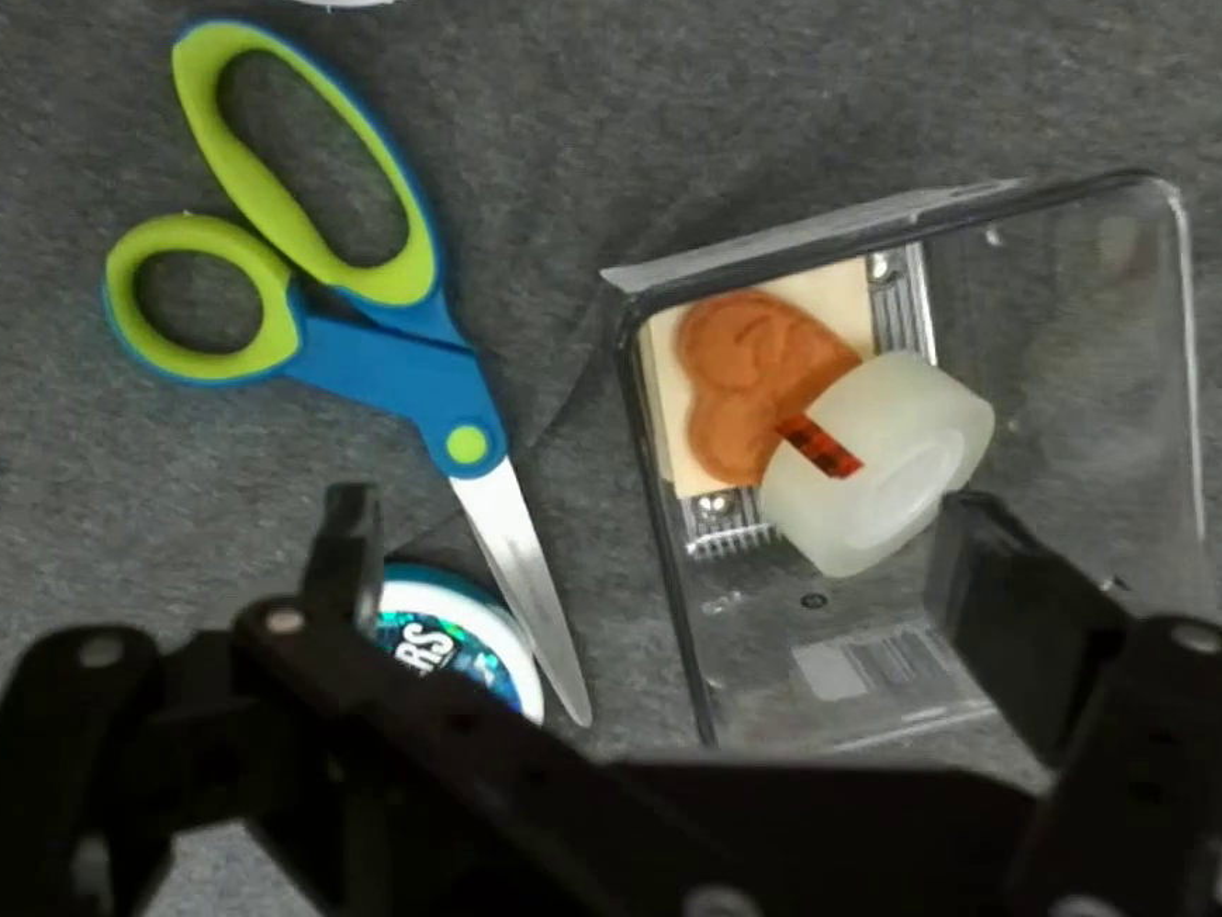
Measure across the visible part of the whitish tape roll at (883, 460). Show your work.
Actual size ≈ 5.3 cm
Edges: (796, 548), (947, 376)
Size in the image = √((947 - 796)² + (548 - 376)²) = 229 px
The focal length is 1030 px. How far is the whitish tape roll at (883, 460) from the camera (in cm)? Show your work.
Depth = focal length × actual size / size in the image = 1030 × 5.3 / 229 = 23.8 cm
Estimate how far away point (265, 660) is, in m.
0.109
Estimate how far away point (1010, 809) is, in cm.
9.0
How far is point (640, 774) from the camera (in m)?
0.092
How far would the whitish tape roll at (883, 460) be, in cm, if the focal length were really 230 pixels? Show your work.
Depth = focal length × actual size / size in the image = 230 × 5.3 / 229 = 5.3 cm
